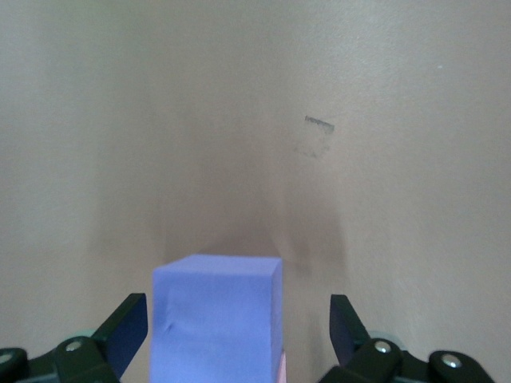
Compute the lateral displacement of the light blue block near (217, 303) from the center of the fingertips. 0.3 inches left
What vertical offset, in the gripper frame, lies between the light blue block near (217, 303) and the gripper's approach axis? 0.6 inches up
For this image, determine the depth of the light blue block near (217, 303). 5.6 inches
